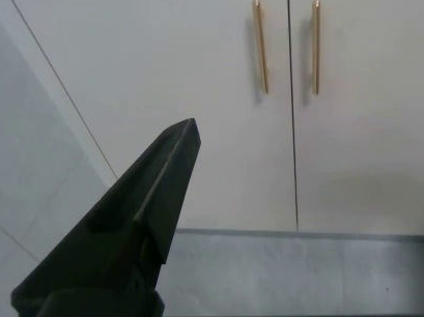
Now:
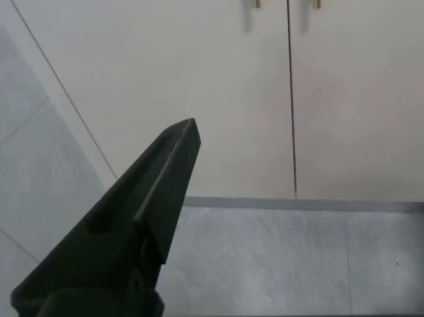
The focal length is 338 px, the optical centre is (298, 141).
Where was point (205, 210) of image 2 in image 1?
[215, 238]
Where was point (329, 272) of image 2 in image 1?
[326, 298]
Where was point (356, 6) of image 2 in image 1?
[348, 88]
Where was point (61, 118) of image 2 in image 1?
[92, 167]
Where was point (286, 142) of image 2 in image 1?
[289, 187]
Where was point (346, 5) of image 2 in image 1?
[341, 88]
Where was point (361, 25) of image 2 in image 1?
[353, 102]
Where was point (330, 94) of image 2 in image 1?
[327, 152]
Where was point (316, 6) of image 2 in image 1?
[315, 92]
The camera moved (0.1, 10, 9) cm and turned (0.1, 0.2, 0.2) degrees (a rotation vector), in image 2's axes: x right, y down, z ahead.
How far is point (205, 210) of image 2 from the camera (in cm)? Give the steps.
Same point in image 1: (215, 238)
Lens distortion: small
Corrected for the turn = (215, 238) rotated by (-0.1, -0.2, -0.2) degrees = (214, 239)
Shift in y = 239 - 210 = 29 px
Pixels from centre = 239 - 141 = 98 px
Depth = (focal length * move down - pixels from centre * move ahead) / shift = (338 * 10 - 98 * 9) / 29 = (3380 - 882) / 29 = 2498 / 29 = 86.1 cm
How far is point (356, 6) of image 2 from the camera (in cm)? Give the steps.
Same point in image 1: (348, 88)
Lens distortion: small
Corrected for the turn = (348, 88) rotated by (-0.1, -0.2, -0.2) degrees = (347, 88)
Shift in y = 88 - 6 = 82 px
Pixels from centre = 88 - 141 = -53 px
Depth = (focal length * move down - pixels from centre * move ahead) / shift = (338 * 10 - (-53) * 9) / 82 = (3380 - (-477)) / 82 = 3857 / 82 = 47.0 cm
